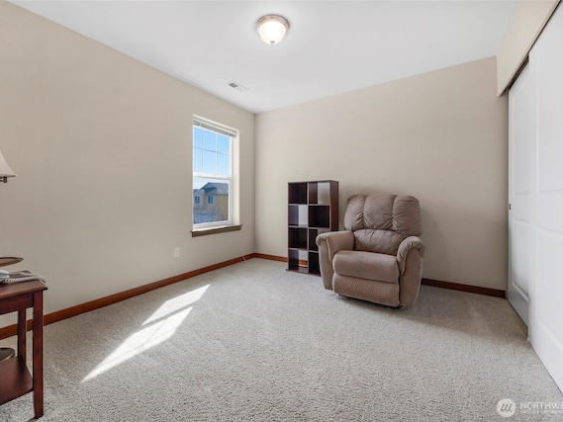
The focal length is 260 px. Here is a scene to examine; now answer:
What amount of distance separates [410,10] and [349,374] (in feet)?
8.85

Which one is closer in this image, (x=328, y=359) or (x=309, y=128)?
(x=328, y=359)

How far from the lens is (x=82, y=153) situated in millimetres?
2275

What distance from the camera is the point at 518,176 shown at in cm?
238

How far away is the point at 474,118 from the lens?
9.57ft

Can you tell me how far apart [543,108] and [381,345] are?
190 centimetres

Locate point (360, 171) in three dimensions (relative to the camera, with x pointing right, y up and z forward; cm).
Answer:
(108, 54, 359)

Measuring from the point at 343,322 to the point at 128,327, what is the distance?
177 cm

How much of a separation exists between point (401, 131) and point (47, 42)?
3679 mm

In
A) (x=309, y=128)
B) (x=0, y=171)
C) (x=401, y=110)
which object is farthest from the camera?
(x=309, y=128)

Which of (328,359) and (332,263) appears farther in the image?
(332,263)

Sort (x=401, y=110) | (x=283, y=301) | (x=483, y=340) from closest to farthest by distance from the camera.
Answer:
(x=483, y=340) < (x=283, y=301) < (x=401, y=110)

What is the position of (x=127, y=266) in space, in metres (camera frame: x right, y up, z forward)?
(-1.63, -0.58, 2.64)

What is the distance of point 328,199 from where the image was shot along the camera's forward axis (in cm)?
374

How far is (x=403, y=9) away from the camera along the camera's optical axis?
2083 millimetres

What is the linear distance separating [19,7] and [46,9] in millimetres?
185

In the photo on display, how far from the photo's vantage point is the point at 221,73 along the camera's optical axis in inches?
120

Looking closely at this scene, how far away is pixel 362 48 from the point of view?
2.61 m

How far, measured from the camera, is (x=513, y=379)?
60.0 inches

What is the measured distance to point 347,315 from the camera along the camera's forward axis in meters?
2.32

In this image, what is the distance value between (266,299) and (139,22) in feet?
9.16

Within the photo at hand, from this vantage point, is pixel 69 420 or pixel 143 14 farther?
pixel 143 14

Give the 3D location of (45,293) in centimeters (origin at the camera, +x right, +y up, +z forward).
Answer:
(-199, -69, 208)
